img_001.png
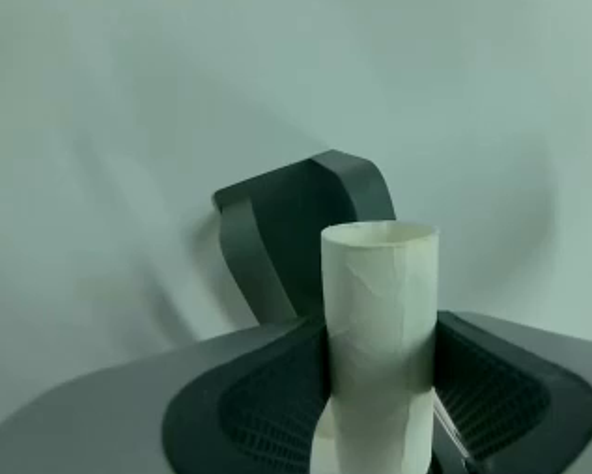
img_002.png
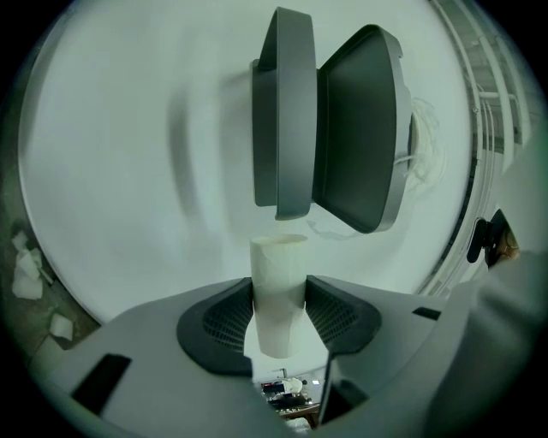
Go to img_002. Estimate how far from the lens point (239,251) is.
Approximately 6.5 in
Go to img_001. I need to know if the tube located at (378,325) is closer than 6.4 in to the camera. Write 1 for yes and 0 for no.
1
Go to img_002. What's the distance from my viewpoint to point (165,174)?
Approximately 4.3 in
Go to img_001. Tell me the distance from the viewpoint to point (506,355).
Approximately 2.1 in
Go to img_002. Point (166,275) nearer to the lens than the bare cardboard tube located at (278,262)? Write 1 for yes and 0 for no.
0
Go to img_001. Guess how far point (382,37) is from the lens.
Approximately 7.0 in
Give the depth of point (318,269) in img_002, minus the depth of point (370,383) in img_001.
5.1 in
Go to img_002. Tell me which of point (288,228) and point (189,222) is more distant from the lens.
Point (288,228)
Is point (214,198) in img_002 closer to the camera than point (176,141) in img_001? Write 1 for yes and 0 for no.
1
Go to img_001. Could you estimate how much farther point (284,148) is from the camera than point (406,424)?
Approximately 4.4 in
